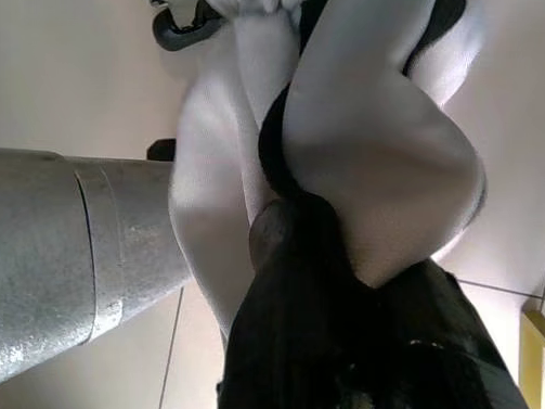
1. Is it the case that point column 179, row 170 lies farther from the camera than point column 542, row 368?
no
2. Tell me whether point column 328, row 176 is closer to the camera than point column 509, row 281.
yes
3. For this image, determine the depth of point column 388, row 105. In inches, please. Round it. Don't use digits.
three inches
